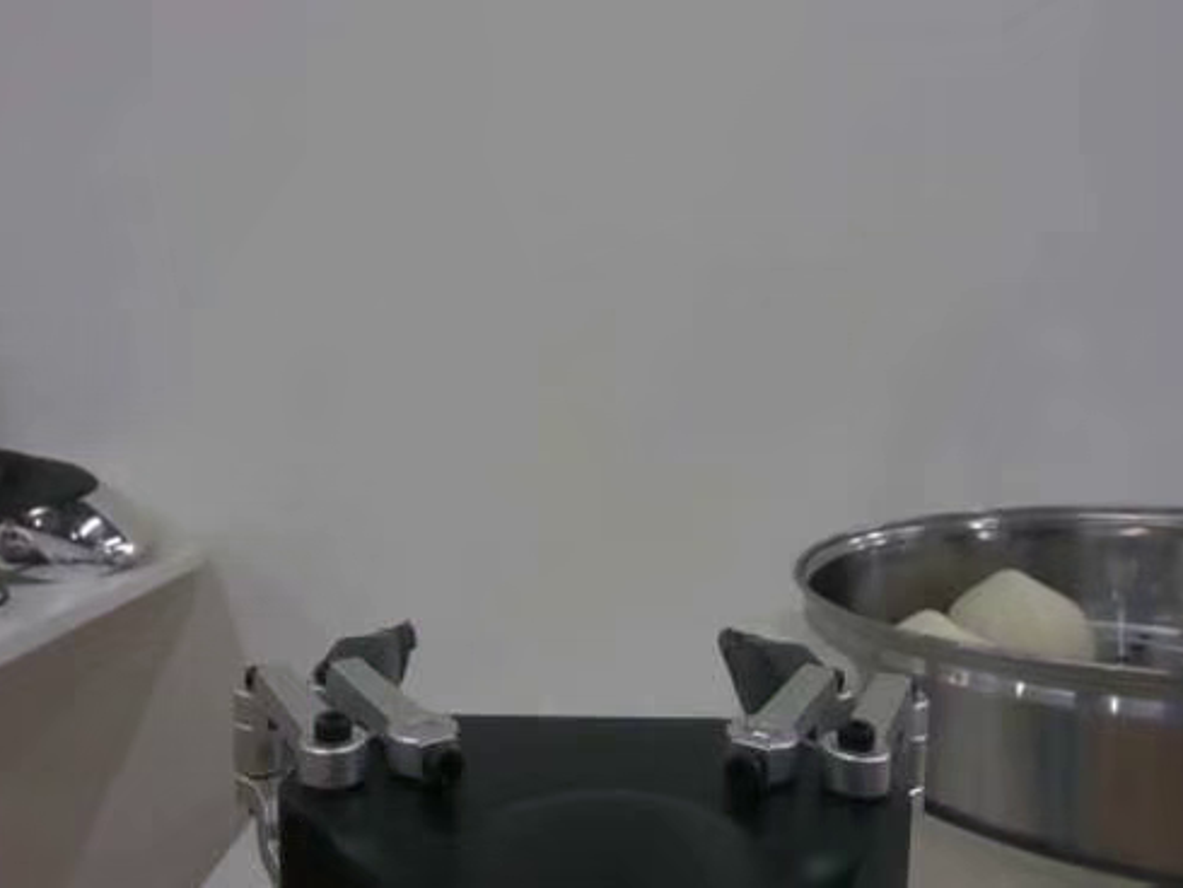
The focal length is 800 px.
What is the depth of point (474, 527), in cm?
75.5
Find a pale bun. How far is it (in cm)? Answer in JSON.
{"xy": [1024, 611], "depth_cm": 44.9}
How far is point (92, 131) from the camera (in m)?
0.780
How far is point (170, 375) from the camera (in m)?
0.784
